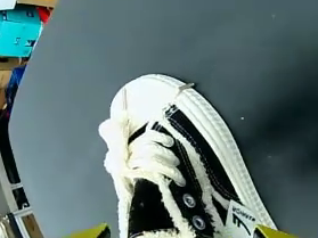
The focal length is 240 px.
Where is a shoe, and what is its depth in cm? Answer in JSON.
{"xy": [179, 177], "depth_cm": 17.4}
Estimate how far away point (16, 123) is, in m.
0.572
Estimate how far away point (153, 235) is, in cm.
15.2
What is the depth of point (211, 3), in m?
0.214
